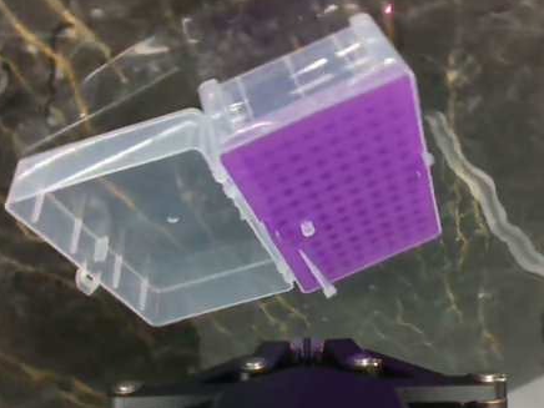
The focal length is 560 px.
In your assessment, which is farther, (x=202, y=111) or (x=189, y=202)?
(x=189, y=202)

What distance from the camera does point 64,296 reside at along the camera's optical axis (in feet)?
1.073

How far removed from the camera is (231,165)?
0.726ft

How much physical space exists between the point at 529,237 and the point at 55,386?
14.01 inches

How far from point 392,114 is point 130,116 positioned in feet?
0.367

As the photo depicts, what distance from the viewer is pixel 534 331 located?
57.1cm

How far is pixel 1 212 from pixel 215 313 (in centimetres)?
15.7

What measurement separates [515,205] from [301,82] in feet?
0.750

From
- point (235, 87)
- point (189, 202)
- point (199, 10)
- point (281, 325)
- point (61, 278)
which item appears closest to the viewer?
point (199, 10)

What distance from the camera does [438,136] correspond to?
30.9 centimetres

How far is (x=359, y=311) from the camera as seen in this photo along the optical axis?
0.437 metres

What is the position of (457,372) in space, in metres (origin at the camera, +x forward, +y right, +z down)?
(0.596, 0.199, 0.181)

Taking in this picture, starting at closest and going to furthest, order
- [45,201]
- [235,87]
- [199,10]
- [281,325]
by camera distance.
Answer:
[199,10] < [235,87] < [45,201] < [281,325]

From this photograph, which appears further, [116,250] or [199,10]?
[116,250]

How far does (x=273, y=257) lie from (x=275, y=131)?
0.087m

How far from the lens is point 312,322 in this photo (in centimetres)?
42.9

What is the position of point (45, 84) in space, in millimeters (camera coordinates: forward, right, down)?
(228, -88, -47)

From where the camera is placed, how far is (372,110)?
0.219 m

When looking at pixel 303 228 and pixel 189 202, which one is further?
pixel 189 202

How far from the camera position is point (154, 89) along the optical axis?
24.1 cm

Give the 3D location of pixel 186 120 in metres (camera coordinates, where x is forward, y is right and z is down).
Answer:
(0.231, -0.034, -0.034)

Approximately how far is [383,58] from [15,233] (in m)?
0.192

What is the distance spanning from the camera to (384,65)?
0.214 metres
